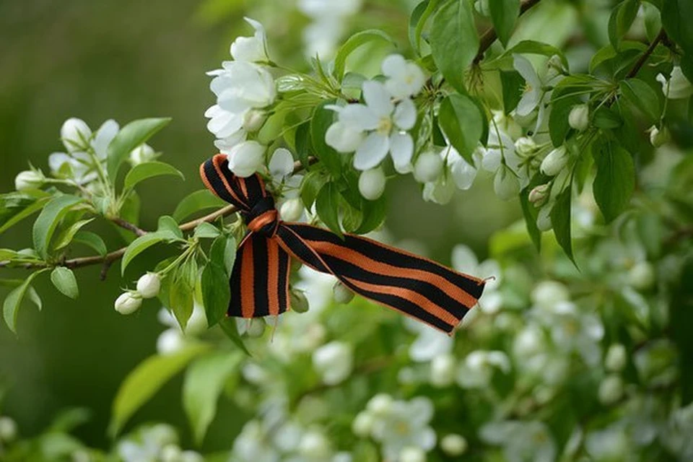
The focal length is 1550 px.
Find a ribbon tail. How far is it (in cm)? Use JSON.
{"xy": [386, 273], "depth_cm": 61.5}
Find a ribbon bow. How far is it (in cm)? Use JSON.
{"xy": [330, 258], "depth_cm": 61.3}
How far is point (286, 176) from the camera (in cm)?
61.0
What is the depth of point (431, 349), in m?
0.85
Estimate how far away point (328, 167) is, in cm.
57.9
